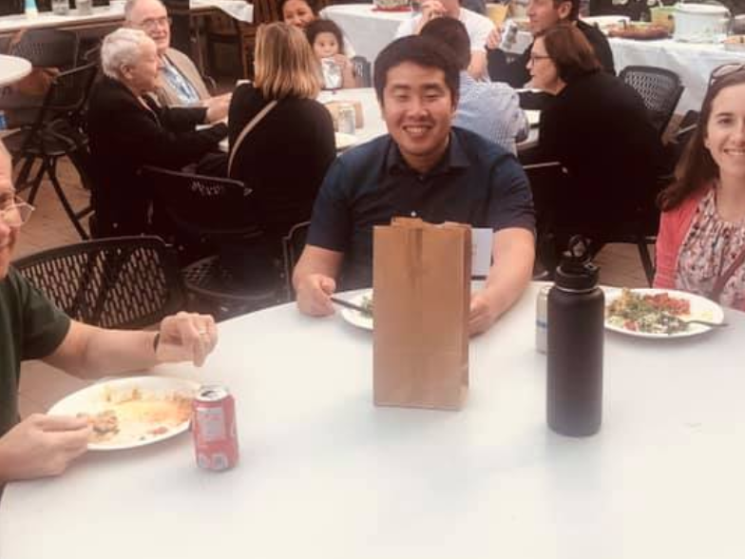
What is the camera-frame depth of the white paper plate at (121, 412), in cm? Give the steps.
Edge pixels: (47, 412), (197, 390)
Physical size across the line of sight ≈ 26.7 cm
Size in pixels = √((197 - 47)² + (412 - 390)²) = 152 px
Focal length ≈ 1030 px
Depth = focal length × physical size / size in pixels = 1030 × 26.7 / 152 = 180.9 cm
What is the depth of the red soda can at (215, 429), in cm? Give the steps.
Edge pixels: (210, 386), (218, 472)
Physical size across the line of sight ≈ 13.2 cm
Size in pixels = √((218 - 210)² + (472 - 386)²) = 86 px
Depth = focal length × physical size / size in pixels = 1030 × 13.2 / 86 = 158.1 cm
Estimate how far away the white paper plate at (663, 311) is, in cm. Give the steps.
Edge pixels: (605, 313), (724, 313)
Physical size across the line of sight ≈ 24.7 cm
Size in pixels = 724 - 605 = 119 px
Depth = focal length × physical size / size in pixels = 1030 × 24.7 / 119 = 213.8 cm
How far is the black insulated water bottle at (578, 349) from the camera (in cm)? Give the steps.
Edge pixels: (576, 236), (573, 437)
Physical size across the line of sight ≈ 31.8 cm
Size in pixels = √((576 - 573)² + (437 - 236)²) = 201 px
Depth = focal length × physical size / size in pixels = 1030 × 31.8 / 201 = 163.0 cm
